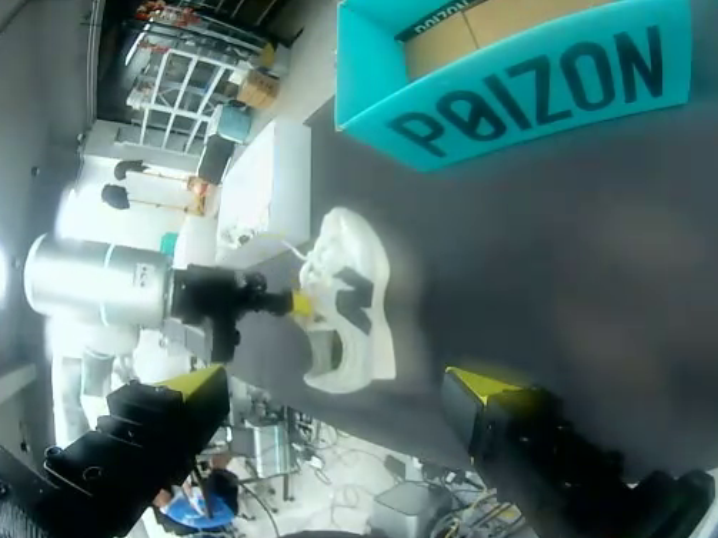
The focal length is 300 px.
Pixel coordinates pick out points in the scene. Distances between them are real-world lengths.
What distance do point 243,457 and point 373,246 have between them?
7.104 feet

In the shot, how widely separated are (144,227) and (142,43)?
2690 mm

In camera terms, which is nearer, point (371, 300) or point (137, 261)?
point (137, 261)

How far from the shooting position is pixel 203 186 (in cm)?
424.3

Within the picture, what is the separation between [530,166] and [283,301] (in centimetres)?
35.7

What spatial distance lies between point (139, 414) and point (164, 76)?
4606 millimetres

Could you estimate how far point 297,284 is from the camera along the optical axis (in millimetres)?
642

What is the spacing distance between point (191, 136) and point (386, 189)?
4.724m

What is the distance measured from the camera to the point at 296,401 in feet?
2.011

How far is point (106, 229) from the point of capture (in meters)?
3.229

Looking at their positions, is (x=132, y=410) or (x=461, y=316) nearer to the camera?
(x=132, y=410)

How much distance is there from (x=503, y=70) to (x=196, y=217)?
4.218 ft

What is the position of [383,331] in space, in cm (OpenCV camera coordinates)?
(3.5, 9.0, 42.8)

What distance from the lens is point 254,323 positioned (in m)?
0.806

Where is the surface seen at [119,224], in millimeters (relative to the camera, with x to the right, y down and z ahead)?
(-3502, -633, 3365)

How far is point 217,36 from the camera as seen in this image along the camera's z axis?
224.9 centimetres

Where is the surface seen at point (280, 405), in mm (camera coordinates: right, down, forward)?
(-551, 991, 1962)

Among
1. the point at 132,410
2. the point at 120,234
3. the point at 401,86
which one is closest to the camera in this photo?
the point at 132,410

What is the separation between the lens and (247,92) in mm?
2690

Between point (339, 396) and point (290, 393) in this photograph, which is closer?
point (339, 396)

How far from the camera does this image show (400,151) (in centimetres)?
35.5

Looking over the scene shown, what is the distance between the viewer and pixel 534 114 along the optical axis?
0.242 metres

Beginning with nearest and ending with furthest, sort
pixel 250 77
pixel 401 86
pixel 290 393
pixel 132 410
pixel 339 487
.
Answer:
pixel 132 410 < pixel 401 86 < pixel 290 393 < pixel 339 487 < pixel 250 77
